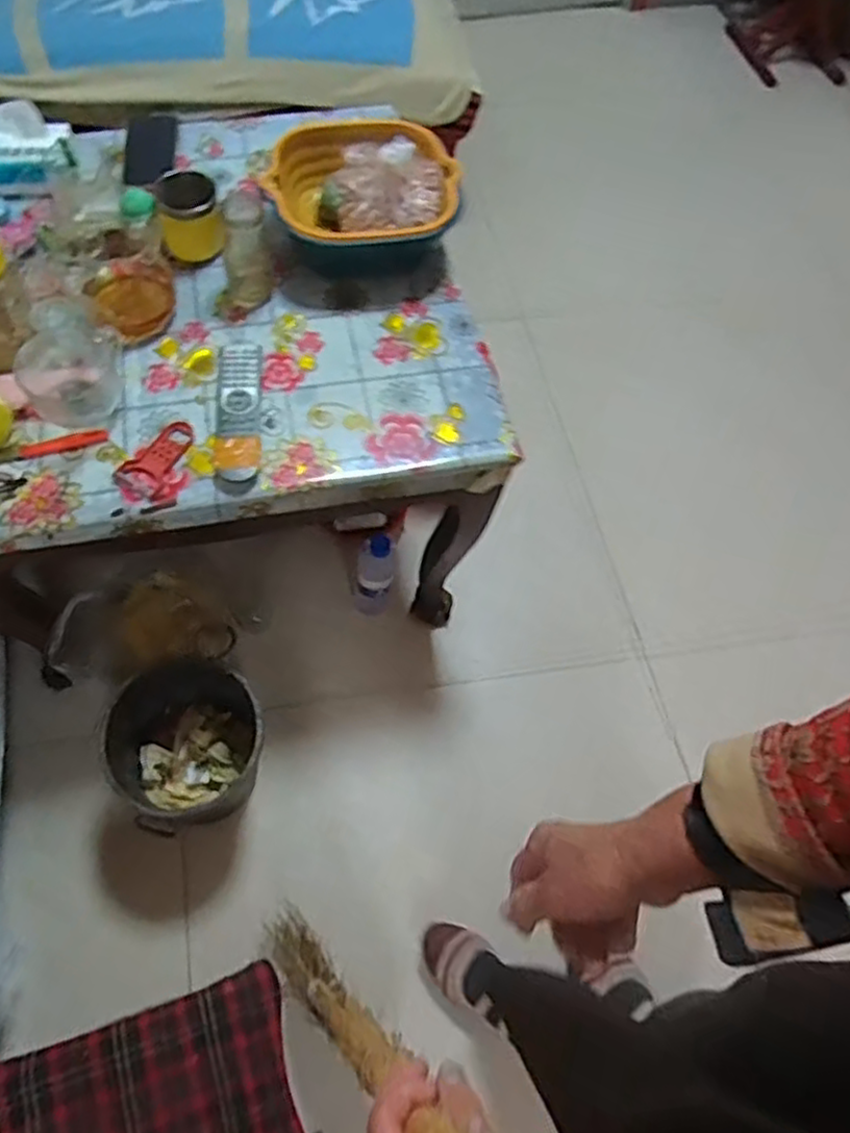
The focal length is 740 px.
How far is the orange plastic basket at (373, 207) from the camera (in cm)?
98.7
